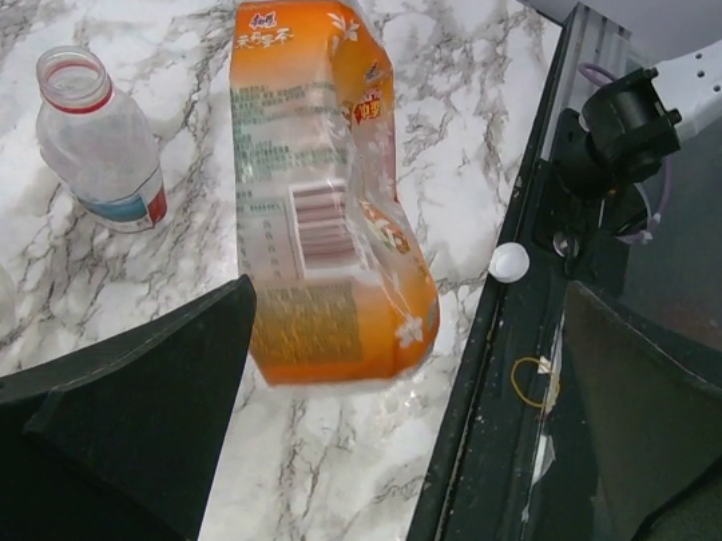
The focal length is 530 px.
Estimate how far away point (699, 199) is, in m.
0.666
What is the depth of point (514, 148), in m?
0.585
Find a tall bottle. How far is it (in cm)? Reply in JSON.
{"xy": [99, 146], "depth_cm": 28.8}
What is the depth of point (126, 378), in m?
0.087
